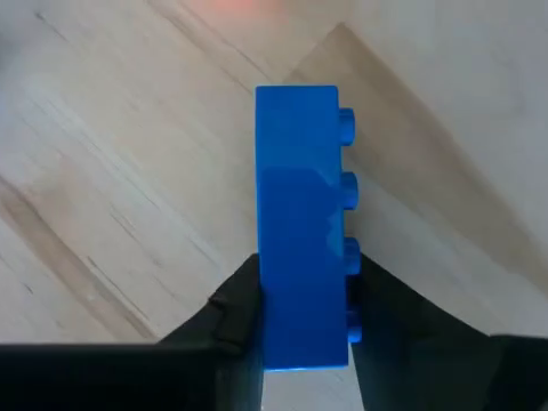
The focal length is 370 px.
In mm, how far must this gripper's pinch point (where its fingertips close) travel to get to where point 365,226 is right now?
24

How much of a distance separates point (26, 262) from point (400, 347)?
123 millimetres

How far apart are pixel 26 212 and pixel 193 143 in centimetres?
6.4

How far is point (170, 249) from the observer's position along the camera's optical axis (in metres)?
0.12

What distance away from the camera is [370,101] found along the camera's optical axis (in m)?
0.12

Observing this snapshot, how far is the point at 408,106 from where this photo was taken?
118mm

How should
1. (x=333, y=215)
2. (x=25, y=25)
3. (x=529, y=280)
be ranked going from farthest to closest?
(x=25, y=25)
(x=529, y=280)
(x=333, y=215)

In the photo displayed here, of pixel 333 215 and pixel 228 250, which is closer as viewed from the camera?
pixel 333 215

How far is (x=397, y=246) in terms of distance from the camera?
115 mm

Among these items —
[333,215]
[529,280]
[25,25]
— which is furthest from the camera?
[25,25]

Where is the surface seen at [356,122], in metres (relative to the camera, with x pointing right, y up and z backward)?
(0.026, 0.026, -0.119)

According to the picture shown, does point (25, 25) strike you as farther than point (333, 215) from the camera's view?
Yes

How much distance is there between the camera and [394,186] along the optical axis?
0.12 m

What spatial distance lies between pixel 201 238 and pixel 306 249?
4.7 centimetres

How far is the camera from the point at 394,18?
0.392 ft

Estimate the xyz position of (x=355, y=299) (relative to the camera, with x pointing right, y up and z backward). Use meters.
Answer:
(0.019, -0.022, -0.088)

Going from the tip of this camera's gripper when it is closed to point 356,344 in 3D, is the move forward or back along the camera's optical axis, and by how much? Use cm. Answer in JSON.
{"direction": "back", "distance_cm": 2.1}

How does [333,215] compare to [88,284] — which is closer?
[333,215]

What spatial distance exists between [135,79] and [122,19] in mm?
22

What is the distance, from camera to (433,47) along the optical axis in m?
0.12

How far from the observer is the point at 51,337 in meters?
0.12

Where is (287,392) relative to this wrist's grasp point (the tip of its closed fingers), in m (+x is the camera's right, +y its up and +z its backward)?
(-0.006, -0.039, -0.006)

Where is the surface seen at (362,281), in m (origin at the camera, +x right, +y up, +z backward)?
(0.021, -0.018, -0.087)

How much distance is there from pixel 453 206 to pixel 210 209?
0.08 meters

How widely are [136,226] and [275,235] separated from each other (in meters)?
0.06

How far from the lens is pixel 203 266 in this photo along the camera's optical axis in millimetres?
120

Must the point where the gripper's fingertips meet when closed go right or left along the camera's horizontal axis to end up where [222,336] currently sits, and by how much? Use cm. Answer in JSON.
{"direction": "left", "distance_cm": 1.8}
